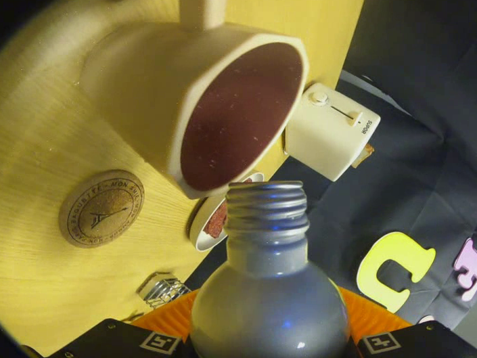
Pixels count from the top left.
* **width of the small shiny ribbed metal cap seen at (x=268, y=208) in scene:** 0.029 metres
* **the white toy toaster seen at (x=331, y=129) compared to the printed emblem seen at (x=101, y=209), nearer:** the printed emblem
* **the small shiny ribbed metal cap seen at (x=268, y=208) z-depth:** 0.077 metres
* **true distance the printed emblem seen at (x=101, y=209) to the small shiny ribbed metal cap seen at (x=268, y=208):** 0.178 metres
